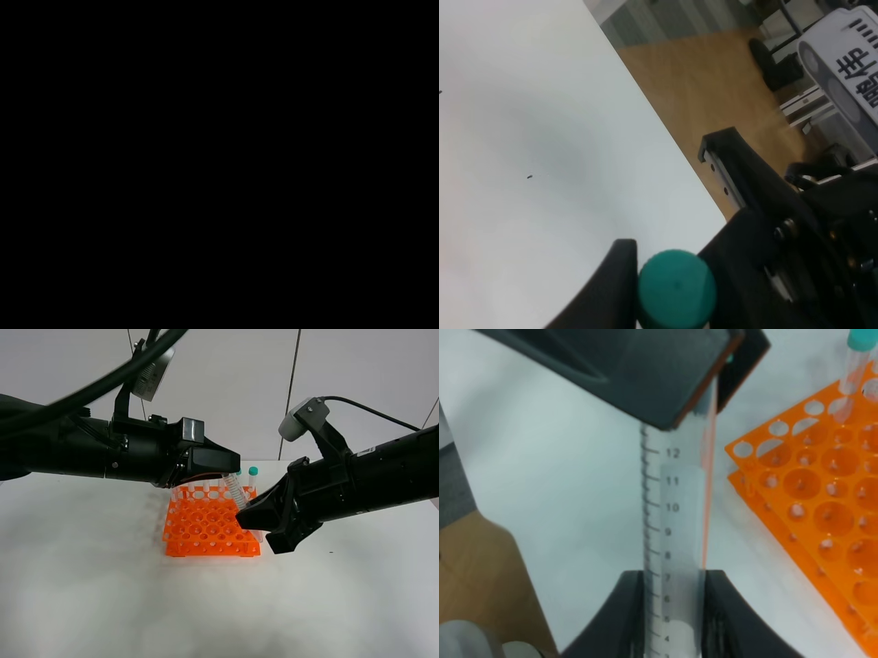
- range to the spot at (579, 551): 15.0 inches.
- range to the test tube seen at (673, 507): 4.1 inches.
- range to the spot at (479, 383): 20.1 inches.
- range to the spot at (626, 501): 15.6 inches.
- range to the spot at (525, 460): 17.3 inches.
